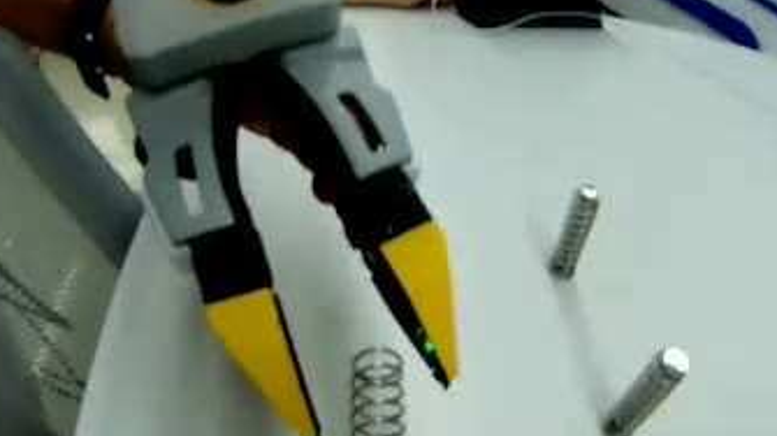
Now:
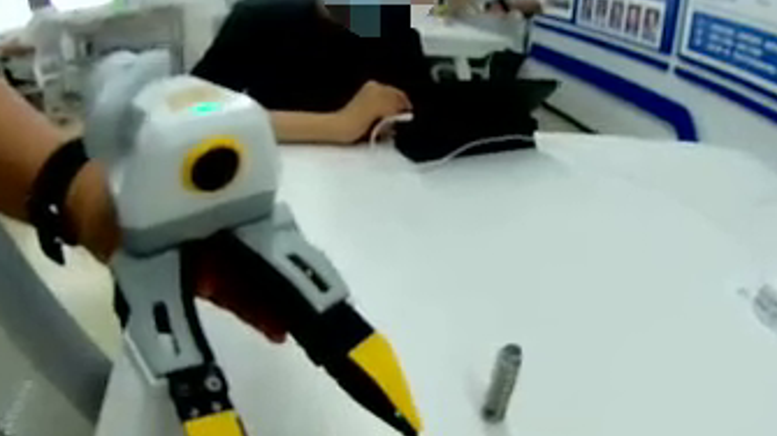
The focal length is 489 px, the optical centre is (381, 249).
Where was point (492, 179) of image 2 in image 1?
[557, 52]
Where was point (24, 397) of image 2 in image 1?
[66, 283]
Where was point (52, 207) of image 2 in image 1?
[88, 35]
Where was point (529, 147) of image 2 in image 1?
[596, 26]
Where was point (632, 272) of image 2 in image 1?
[702, 155]
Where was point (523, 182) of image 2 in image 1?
[588, 58]
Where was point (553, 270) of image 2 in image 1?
[622, 140]
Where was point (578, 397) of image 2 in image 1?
[649, 267]
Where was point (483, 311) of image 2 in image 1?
[550, 170]
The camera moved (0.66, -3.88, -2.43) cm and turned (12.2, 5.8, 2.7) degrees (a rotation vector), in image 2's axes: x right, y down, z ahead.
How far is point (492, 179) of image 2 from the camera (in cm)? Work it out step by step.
Match in image 1: (557, 52)
Lens distortion: too large to triangulate
Depth ≈ 61.8 cm
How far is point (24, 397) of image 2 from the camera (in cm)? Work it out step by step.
Match in image 1: (66, 283)
Lens distortion: too large to triangulate
Depth ≈ 114.0 cm
